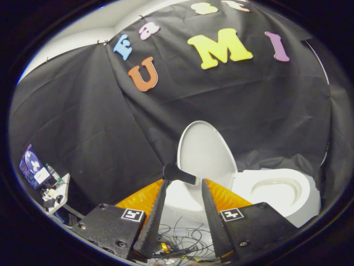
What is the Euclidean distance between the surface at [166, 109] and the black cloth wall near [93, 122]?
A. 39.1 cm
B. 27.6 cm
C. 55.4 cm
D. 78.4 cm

D

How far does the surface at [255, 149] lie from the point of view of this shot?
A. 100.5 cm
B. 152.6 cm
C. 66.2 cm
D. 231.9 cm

A

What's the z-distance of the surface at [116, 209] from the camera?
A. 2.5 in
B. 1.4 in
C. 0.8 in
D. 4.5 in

A

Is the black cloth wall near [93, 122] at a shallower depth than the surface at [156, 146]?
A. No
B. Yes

B

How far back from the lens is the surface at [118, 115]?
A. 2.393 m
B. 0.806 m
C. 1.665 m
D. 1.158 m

D

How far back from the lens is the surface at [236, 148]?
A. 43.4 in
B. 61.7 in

A

